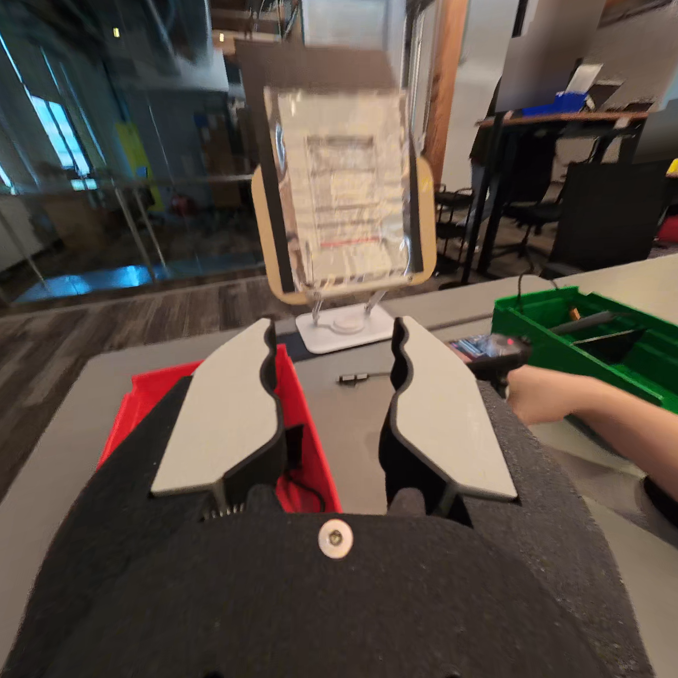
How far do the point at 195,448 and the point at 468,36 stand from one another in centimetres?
606.6

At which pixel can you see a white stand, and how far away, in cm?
[323, 338], 63.6 cm

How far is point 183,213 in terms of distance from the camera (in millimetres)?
4819

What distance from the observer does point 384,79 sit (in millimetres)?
536

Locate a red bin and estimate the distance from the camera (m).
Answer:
(293, 396), 0.392 m

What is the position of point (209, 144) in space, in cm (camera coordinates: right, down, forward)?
(-211.2, -318.2, 465.2)

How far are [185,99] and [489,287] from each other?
19.816ft

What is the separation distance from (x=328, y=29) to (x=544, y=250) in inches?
133.17

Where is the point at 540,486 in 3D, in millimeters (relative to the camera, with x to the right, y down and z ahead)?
(44, 32, 62)

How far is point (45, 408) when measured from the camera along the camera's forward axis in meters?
1.488

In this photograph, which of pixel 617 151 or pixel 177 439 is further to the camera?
pixel 617 151

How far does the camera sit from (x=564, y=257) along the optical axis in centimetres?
130.9

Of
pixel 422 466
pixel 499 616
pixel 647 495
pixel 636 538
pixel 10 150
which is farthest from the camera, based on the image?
pixel 10 150

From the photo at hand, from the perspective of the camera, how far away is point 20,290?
2.814m

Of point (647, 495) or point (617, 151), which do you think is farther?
point (617, 151)

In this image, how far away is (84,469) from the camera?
0.386m

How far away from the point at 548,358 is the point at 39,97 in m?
7.485

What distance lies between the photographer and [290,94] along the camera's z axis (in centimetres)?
44.2

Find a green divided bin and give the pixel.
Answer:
(550, 322)

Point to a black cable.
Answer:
(311,489)

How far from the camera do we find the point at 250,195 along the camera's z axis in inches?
189.57
